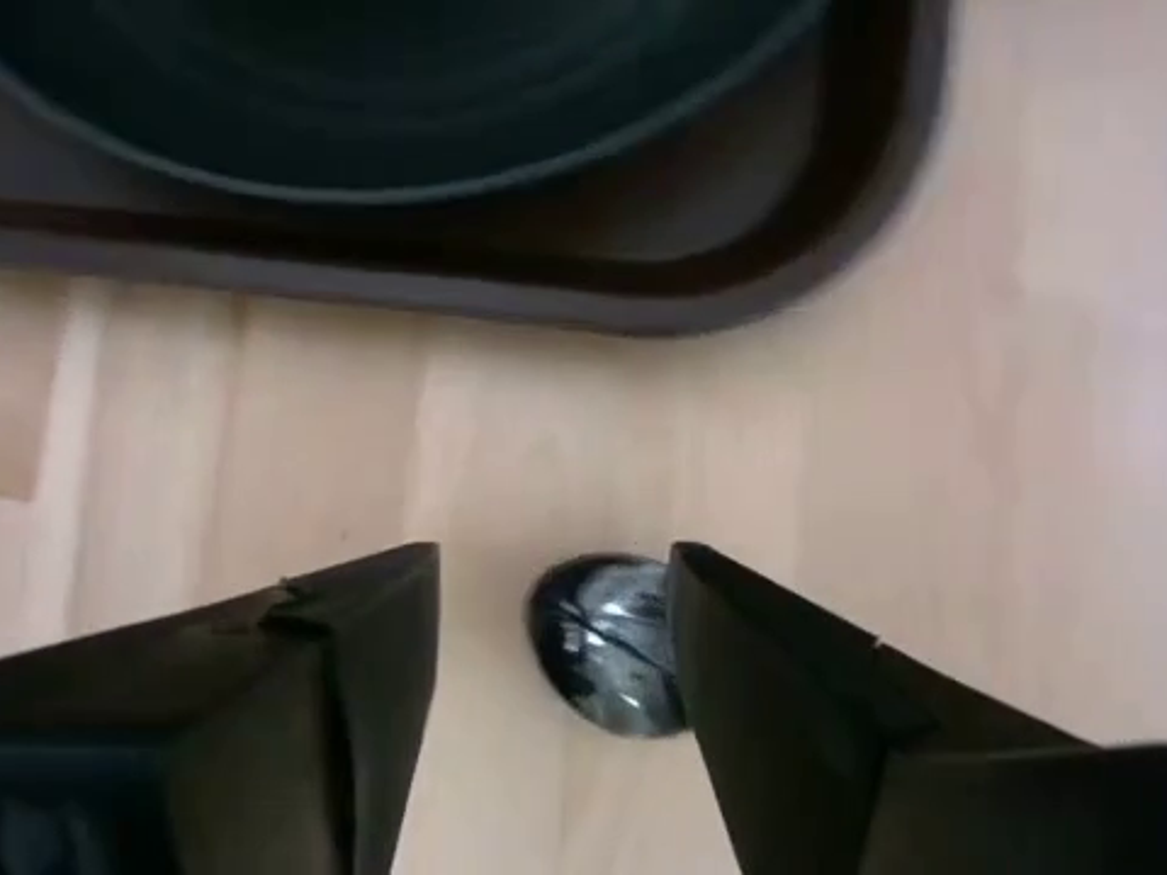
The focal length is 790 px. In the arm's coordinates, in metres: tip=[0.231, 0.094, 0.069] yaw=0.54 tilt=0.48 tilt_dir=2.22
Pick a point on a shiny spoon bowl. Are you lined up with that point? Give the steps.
Shiny spoon bowl: pixel (606, 645)
Going straight down, the gripper lands at: (554, 570)
Error right in the picture ≈ 0.011 m
Error up in the picture ≈ -0.015 m
Picture right, in the arm's axes = (cos(yaw), sin(yaw)) = (cos(0.54), sin(0.54)) = (0.858, 0.514)
Picture up, in the arm's axes = (-sin(yaw), cos(yaw)) = (-0.514, 0.858)
Move = error right × picture right + error up × picture up = 0.011 × (0.858, 0.514) + (-0.015) × (-0.514, 0.858) = (0.017, -0.007) m
Goal = tip + move = (0.231, 0.094) + (0.017, -0.007) = (0.248, 0.087) m
Distance to move = √(0.017² + (-0.007)²) = 0.018 m
Lined up (within 0.02 m)? 0.018 < 0.02, so yes
